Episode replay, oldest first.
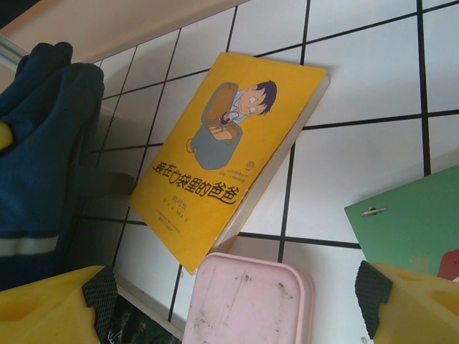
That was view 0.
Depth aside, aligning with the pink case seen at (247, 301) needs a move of 1.0 centimeters right and 9.3 centimeters down.
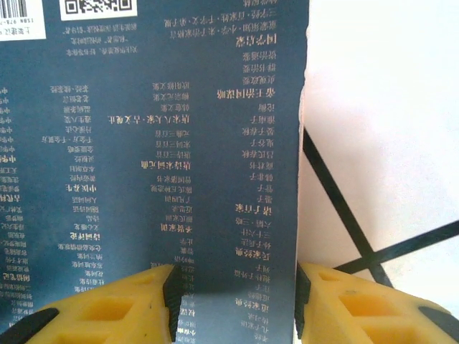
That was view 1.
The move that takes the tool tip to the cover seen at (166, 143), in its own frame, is 2.1 centimeters left, 4.3 centimeters up and 1.2 centimeters forward.
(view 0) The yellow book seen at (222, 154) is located 18.8 centimeters from the end effector's fingertips.
